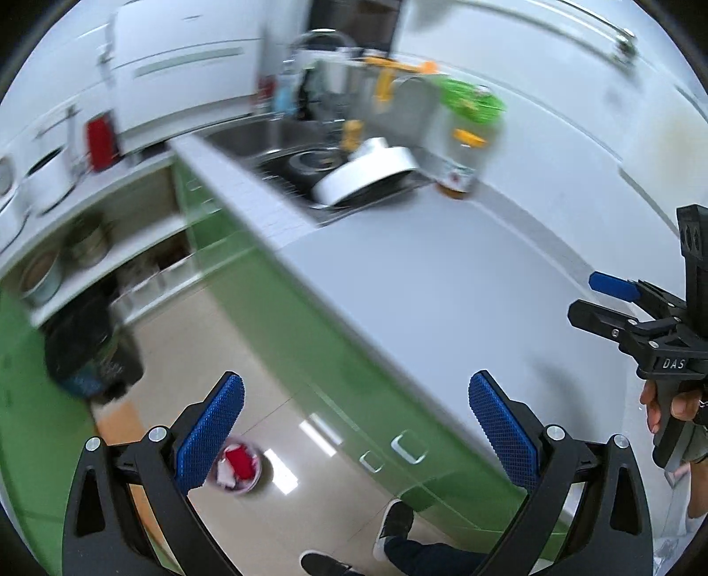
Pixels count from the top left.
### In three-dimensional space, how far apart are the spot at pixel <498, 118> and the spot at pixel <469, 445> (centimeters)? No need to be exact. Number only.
70

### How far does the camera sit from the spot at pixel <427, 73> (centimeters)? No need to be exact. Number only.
44

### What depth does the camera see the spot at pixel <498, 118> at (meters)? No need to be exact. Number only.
0.50

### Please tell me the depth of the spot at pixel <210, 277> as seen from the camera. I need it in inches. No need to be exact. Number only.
43

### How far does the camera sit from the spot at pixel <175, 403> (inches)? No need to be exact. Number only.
36

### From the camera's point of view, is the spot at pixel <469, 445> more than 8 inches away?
Yes.

